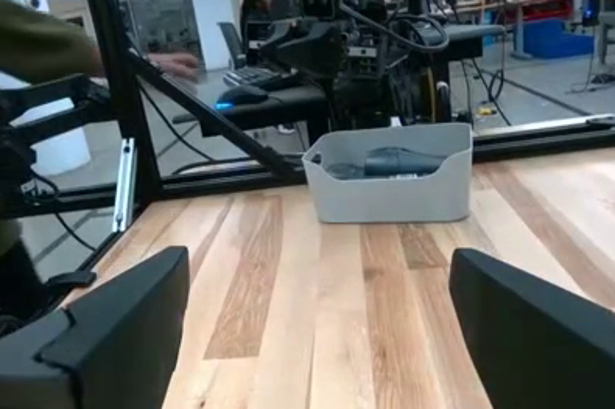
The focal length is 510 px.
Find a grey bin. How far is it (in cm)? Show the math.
Position in the image: (416, 199)
Endpoints: (305, 172), (470, 172)
Size in the image = 470 − 305 = 165 px
Real size ≈ 18.6 cm
Distance = focal length × real size ÷ size in the image = 510 × 18.6 ÷ 165 = 57.5 cm
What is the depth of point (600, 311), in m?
0.074
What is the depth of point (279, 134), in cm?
119.6
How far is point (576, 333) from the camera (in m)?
0.068
